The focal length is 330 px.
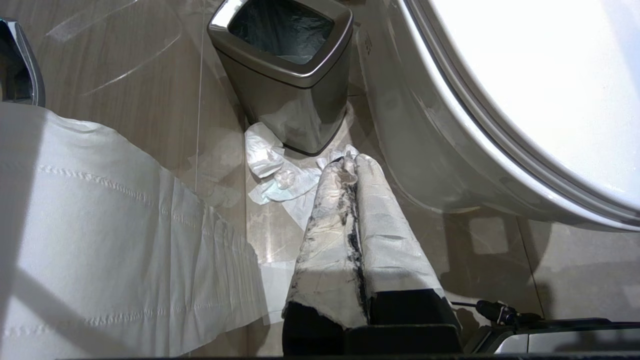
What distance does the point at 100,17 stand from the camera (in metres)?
0.296

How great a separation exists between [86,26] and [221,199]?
37.1 cm

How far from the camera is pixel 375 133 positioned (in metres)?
0.847

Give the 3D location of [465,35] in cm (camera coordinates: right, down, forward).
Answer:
(14.7, -15.4, 33.1)

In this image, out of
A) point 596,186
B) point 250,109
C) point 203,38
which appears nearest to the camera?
point 596,186

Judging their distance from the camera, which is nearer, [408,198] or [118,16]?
[118,16]

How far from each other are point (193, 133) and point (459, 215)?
2.020 feet

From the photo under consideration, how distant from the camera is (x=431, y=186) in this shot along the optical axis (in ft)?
2.219

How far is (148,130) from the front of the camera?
1.204 feet

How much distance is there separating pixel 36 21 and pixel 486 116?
384 mm

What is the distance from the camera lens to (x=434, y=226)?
0.769m

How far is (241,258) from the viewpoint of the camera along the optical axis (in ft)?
1.214

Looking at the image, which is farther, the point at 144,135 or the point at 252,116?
the point at 252,116

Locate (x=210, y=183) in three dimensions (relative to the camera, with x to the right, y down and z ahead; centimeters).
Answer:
(-19.2, -0.3, 55.7)

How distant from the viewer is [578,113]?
0.317 meters

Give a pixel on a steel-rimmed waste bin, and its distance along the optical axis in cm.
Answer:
(285, 75), 53.6 cm

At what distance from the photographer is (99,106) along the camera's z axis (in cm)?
29.0

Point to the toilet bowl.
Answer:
[424,150]

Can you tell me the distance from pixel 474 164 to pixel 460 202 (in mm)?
334
